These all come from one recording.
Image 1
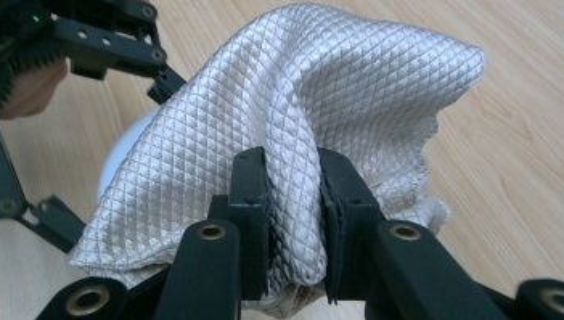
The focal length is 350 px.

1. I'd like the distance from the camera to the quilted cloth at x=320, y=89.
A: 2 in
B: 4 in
B
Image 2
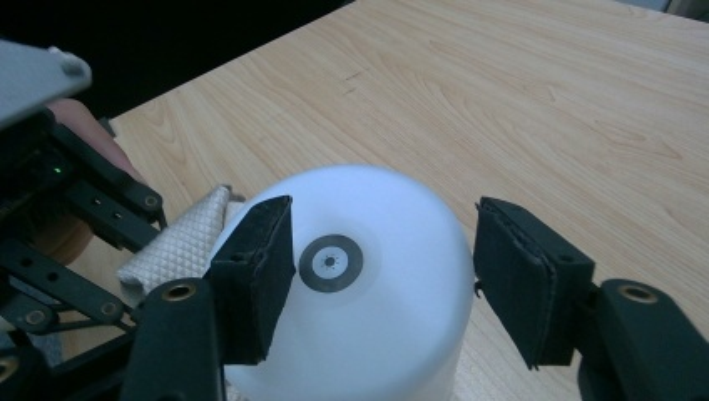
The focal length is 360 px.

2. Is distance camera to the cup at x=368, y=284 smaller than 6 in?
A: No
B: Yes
B
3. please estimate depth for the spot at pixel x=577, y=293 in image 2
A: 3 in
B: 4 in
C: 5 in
A
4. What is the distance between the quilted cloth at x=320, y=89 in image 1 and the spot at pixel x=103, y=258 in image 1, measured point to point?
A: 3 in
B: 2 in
A
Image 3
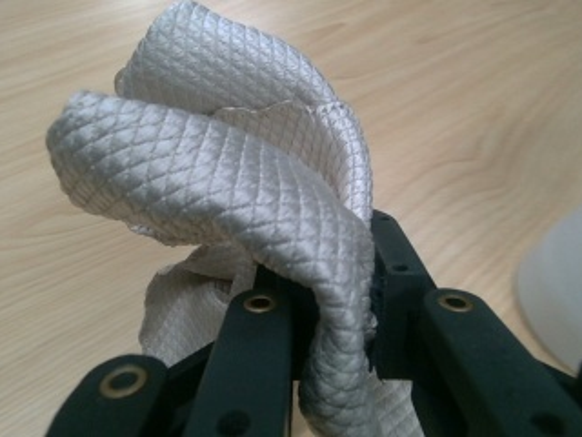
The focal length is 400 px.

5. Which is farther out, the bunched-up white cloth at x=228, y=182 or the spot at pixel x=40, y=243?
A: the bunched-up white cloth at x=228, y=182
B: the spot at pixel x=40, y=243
B
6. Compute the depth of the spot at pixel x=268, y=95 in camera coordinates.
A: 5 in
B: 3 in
B
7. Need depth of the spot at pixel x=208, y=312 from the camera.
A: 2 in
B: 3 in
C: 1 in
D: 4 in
D
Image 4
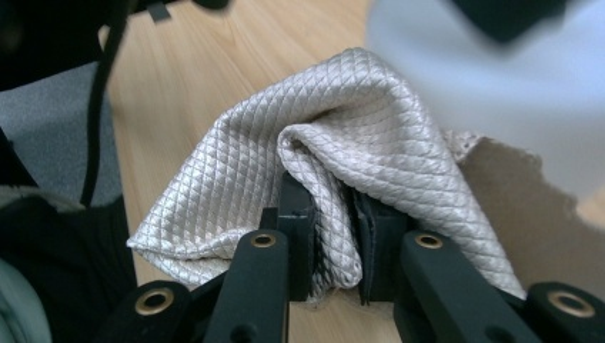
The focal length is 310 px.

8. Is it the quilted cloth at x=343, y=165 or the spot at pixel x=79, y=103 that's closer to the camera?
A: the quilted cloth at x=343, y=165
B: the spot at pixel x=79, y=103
A
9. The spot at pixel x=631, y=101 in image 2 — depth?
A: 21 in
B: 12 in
B
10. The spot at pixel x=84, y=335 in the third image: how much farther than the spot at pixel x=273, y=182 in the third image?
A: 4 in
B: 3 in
A
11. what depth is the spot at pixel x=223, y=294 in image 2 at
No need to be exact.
3 in
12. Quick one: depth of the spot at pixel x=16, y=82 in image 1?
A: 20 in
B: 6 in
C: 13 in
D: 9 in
B
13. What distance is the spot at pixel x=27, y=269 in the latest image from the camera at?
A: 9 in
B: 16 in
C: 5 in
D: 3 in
A
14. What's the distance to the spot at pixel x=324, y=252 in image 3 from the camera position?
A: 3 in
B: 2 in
A
